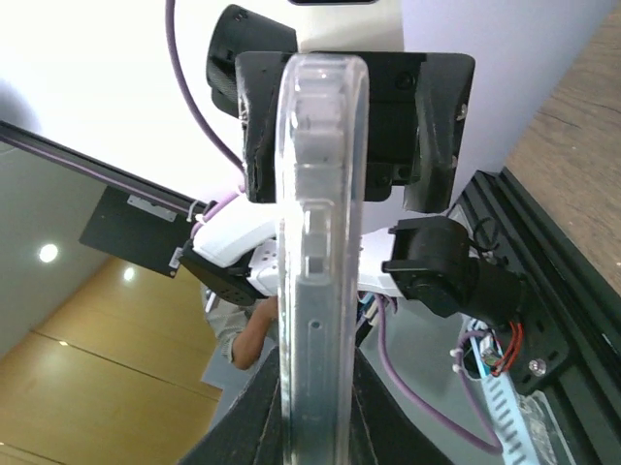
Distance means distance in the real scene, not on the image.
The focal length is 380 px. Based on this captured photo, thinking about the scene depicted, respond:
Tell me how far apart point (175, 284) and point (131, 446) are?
4.533ft

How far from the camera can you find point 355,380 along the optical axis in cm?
7.3

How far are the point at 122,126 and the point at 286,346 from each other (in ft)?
2.54

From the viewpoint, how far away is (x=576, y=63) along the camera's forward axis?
1.600 ft

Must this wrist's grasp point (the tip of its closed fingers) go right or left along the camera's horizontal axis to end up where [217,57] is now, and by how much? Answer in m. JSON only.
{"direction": "left", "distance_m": 0.060}

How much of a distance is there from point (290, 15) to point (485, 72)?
30.6cm

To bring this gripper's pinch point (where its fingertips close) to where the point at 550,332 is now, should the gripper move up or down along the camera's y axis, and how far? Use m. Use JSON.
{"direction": "down", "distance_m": 0.057}

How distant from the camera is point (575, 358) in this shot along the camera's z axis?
1.029ft

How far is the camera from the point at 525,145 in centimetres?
52.9

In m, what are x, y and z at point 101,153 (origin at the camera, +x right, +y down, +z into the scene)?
(-0.420, -0.160, 0.762)

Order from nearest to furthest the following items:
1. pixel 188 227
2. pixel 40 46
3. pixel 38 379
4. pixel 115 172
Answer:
pixel 40 46, pixel 115 172, pixel 188 227, pixel 38 379

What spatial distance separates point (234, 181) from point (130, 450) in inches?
116.51

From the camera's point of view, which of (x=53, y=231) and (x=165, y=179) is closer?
(x=165, y=179)

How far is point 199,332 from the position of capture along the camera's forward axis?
344.2cm

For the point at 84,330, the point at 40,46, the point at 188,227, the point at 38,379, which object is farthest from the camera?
the point at 84,330

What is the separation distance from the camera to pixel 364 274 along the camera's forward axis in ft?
1.34

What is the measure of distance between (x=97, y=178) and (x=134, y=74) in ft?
0.81

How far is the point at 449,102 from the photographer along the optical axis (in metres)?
0.13

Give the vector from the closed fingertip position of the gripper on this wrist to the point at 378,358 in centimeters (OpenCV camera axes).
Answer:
(13.4, 20.9, 63.1)

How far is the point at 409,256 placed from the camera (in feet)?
1.24

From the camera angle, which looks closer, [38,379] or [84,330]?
[38,379]

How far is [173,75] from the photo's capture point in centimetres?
64.1

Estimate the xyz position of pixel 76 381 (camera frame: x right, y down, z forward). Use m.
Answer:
(-1.893, 1.214, 3.051)

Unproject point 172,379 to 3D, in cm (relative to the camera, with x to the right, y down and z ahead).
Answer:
(-115.8, 124.9, 319.5)

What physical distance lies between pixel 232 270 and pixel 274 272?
0.182 ft

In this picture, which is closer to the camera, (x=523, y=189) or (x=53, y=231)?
(x=523, y=189)

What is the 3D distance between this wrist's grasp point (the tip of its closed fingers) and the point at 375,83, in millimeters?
127
